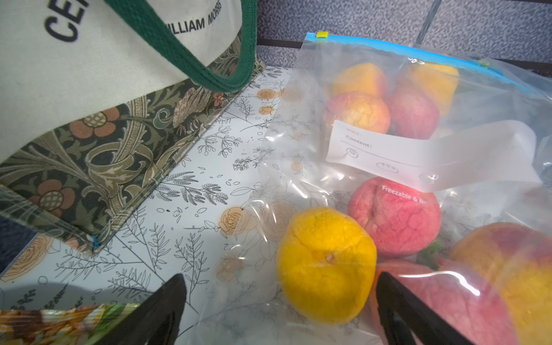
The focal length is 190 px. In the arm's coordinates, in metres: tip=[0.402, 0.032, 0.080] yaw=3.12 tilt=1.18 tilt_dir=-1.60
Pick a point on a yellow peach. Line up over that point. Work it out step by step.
Yellow peach: pixel (325, 265)
Going straight down, the gripper lands at: (278, 289)
Error right in the picture ≈ 0.026 m
Error up in the picture ≈ 0.009 m
Picture right, in the arm's axes = (cos(yaw), sin(yaw)) = (cos(3.12), sin(3.12)) = (-1.000, 0.022)
Picture up, in the arm's axes = (-sin(yaw), cos(yaw)) = (-0.022, -1.000)
Move = error right × picture right + error up × picture up = 0.026 × (-1.000, 0.022) + 0.009 × (-0.022, -1.000) = (-0.026, -0.008) m
New position = tip + move = (0.402, 0.032) + (-0.026, -0.008) = (0.376, 0.024) m
Distance to move = √((-0.026)² + (-0.008)²) = 0.027 m
Lined up already (within 0.02 m)? 0.027 ≥ 0.02, so no
